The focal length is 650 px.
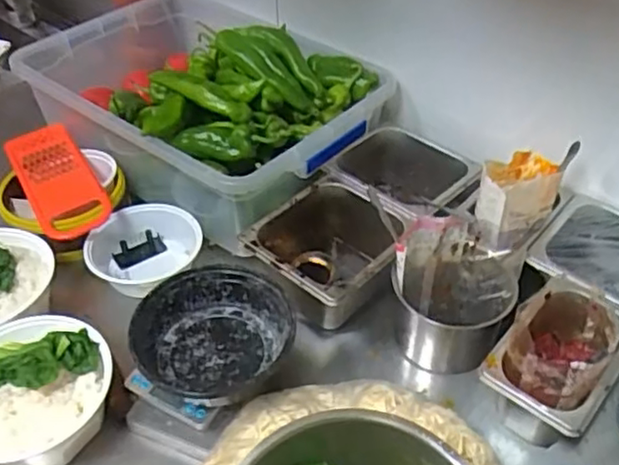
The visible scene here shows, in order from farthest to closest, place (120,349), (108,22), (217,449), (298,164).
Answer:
(108,22) → (120,349) → (298,164) → (217,449)

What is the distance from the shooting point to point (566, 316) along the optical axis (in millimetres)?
715

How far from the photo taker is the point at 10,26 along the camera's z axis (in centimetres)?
162.3

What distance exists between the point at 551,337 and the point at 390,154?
39.2cm

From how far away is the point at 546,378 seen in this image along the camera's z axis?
0.61 m

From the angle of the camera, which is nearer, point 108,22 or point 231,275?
point 231,275

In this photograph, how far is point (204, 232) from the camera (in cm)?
91.3

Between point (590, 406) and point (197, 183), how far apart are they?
526 mm

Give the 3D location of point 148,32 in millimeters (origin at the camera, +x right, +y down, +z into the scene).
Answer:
(-306, -383, 1246)

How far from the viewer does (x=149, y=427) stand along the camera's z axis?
0.69m

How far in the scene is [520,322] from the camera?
2.199 feet

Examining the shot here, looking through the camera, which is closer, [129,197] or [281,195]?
[281,195]

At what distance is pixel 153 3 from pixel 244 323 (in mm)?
747

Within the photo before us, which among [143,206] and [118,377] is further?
[143,206]

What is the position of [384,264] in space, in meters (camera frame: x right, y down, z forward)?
(0.087, 0.036, 0.746)

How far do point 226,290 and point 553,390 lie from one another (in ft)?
1.21

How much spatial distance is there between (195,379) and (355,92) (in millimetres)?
481

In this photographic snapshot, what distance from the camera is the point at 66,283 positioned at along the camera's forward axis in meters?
0.89

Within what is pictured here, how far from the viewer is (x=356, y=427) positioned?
452 millimetres

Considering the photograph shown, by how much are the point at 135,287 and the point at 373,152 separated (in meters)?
0.41

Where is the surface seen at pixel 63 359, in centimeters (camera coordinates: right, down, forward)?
(-25.3, 13.0, 67.8)

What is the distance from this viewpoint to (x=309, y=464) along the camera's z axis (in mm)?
489

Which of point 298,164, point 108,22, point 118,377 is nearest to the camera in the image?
point 118,377
